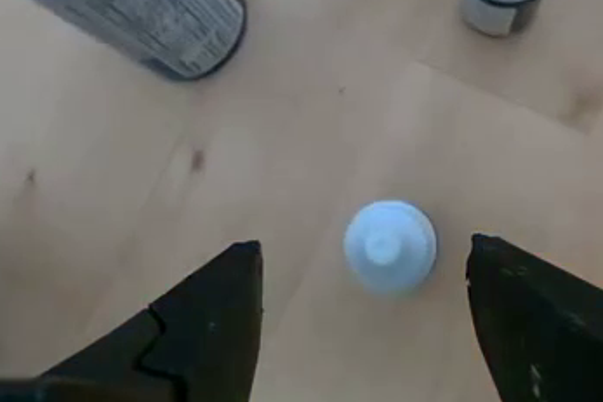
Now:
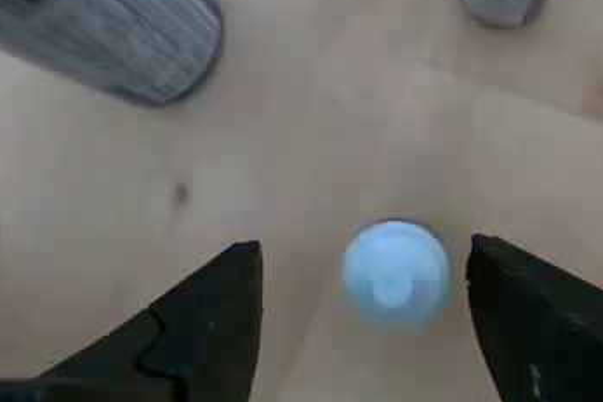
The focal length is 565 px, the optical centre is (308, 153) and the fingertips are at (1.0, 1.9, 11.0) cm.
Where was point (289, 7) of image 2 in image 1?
[306, 2]
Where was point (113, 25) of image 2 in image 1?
[153, 4]
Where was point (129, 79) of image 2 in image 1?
[162, 53]
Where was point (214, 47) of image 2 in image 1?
[238, 32]
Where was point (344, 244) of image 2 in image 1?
[341, 220]
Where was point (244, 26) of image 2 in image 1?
[265, 16]
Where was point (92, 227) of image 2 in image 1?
[117, 185]
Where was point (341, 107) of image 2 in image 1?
[346, 96]
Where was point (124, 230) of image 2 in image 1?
[144, 190]
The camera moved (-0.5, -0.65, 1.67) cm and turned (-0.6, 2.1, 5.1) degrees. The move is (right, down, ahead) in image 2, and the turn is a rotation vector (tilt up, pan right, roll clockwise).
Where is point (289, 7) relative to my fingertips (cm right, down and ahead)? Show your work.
In image 1: (306, 2)
Lens distortion: small
With the camera's turn undone = (306, 2) rotated by (0.6, -2.1, -5.1) degrees = (272, -3)
Disparity in x = 272 − 289 = -17 px
Pixels from centre = 272 − 308 = -36 px
Depth = (focal length × move right − pixels from centre × move ahead) / disparity = (565 × (-0.5) − (-36) × 1.67) / (-17) = (-282.5 − (-60.12)) / (-17) = -222.38 / (-17) = 13.1 cm
Right of the camera = (x − centre x) × depth / focal length = (289 − 308) × 13.1 / 565 = -0.4 cm
Down from the camera = (y − centre y) × depth / focal length = (7 − 153) × 13.1 / 565 = -3.4 cm
From the fingertips = (right, down, depth) − fingertips = (-0.4, -3.4, 13.1) − (1.0, 1.9, 11.0) = (-1.4, -5.3, 2.1) cm
Would the fingertips close on that exact spot? no
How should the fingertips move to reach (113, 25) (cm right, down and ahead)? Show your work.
In image 1: (153, 4)
Lens distortion: small
With the camera's turn undone = (153, 4) rotated by (0.6, -2.1, -5.1) degrees = (117, 11)
Disparity in y = 11 − 25 = -14 px
Pixels from centre = 11 − 153 = -142 px
Depth = (focal length × move down − pixels from centre × move ahead) / disparity = (565 × (-0.65) − (-142) × 1.67) / (-14) = (-367.25 − (-237.14)) / (-14) = -130.11 / (-14) = 9.3 cm
Right of the camera = (x − centre x) × depth / focal length = (113 − 308) × 9.3 / 565 = -3.2 cm
Down from the camera = (y − centre y) × depth / focal length = (25 − 153) × 9.3 / 565 = -2.1 cm
From the fingertips = (right, down, depth) − fingertips = (-3.2, -2.1, 9.3) − (1.0, 1.9, 11.0) = (-4.2, -4.0, -1.7) cm
Would the fingertips close on that exact spot? no
